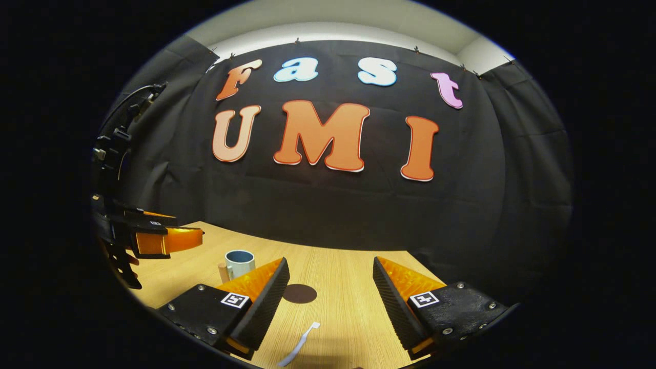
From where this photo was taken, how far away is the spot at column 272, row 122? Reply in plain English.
The spot at column 272, row 122 sits 0.571 m from the camera.

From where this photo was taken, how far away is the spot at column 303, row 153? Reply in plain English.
The spot at column 303, row 153 sits 0.570 m from the camera.

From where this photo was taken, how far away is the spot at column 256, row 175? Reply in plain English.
The spot at column 256, row 175 sits 0.596 m from the camera.

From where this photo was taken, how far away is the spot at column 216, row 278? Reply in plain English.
The spot at column 216, row 278 sits 0.299 m from the camera.

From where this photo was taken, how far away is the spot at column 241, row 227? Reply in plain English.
The spot at column 241, row 227 sits 0.625 m from the camera.

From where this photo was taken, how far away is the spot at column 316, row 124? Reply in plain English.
The spot at column 316, row 124 sits 0.555 m from the camera.

